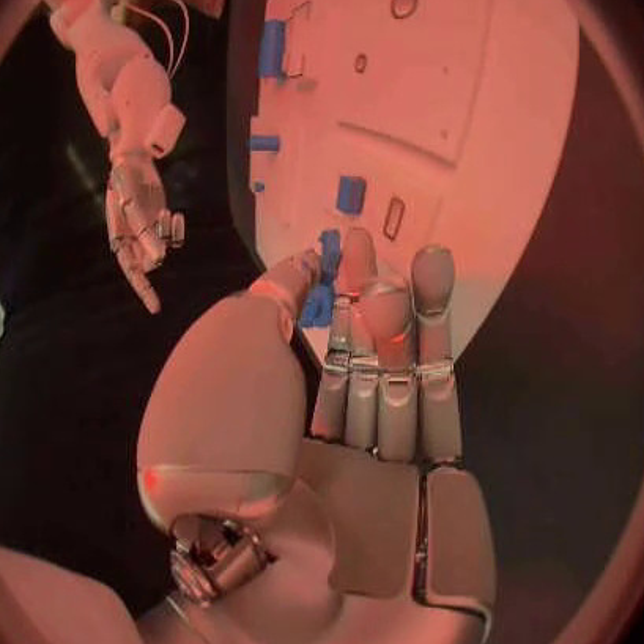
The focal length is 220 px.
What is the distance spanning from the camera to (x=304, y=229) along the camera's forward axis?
242 millimetres

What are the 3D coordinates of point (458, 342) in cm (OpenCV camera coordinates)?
(9.4, 1.1, 12.9)

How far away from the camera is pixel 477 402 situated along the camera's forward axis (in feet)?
0.41

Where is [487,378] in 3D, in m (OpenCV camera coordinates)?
(0.112, 0.031, 0.117)

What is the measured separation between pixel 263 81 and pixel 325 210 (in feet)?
0.74

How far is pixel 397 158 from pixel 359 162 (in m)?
0.04

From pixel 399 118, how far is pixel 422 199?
1.80 inches

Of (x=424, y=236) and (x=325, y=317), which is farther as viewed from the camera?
(x=325, y=317)

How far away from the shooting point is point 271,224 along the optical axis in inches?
12.27

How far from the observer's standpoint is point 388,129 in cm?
11.9

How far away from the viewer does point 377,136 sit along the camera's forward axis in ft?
0.43

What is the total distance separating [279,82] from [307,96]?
8.1 cm

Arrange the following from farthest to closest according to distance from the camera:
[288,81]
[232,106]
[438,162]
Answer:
[232,106]
[288,81]
[438,162]

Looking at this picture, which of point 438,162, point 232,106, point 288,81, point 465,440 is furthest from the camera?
point 232,106

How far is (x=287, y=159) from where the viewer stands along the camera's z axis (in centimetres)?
22.7

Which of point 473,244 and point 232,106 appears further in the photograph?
point 232,106

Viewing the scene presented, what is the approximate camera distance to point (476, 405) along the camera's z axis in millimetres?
126

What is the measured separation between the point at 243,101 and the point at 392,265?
408mm

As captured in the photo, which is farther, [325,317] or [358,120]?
[325,317]

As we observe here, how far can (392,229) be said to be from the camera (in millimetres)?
143

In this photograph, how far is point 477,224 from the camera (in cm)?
10.0

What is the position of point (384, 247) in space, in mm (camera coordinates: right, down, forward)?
(48, -44, 153)

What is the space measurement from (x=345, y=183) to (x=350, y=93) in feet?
0.21
